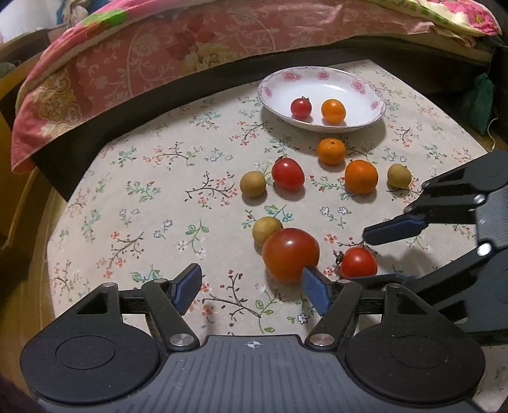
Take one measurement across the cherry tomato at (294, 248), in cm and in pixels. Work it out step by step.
True size ≈ 4.1 cm
Edge pixels: (269, 271), (310, 235)
Size in the image = √((310 − 269)² + (271 − 235)²) = 55 px
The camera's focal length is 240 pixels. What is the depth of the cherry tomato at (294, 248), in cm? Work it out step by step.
Distance from the camera = focal length × true size ÷ size in the image = 240 × 4.1 ÷ 55 = 17.9 cm
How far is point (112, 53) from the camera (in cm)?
25.6
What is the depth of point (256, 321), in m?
0.173
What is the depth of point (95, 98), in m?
0.282
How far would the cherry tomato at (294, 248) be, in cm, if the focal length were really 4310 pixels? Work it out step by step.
Distance from the camera = focal length × true size ÷ size in the image = 4310 × 4.1 ÷ 55 = 321.3 cm
